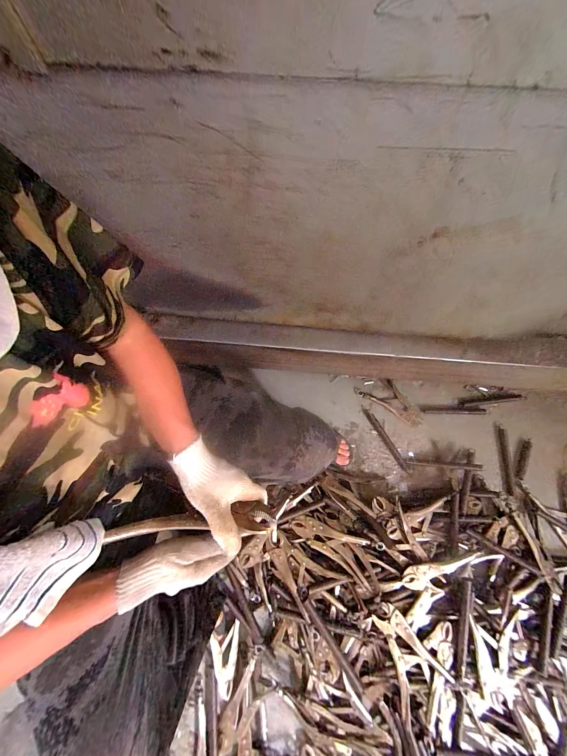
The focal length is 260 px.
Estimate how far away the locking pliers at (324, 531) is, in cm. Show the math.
Edges: (294, 531), (369, 540)
Real size across the view ≈ 20.1 cm
Size in the image = √((369 − 294)² + (540 − 531)²) = 76 px
Depth = focal length × real size / size in the image = 260 × 20.1 / 76 = 68.8 cm
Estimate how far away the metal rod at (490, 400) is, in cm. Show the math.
Edges: (457, 403), (523, 396)
Real size across the view ≈ 22.5 cm
Size in the image = √((523 − 457)² + (403 − 396)²) = 66 px
Depth = focal length × real size / size in the image = 260 × 22.5 / 66 = 88.6 cm
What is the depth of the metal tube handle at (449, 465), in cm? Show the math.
Edges: (406, 461), (482, 468)
Real size across the view ≈ 23.6 cm
Size in the image = √((482 − 406)² + (468 − 461)²) = 76 px
Depth = focal length × real size / size in the image = 260 × 23.6 / 76 = 80.7 cm
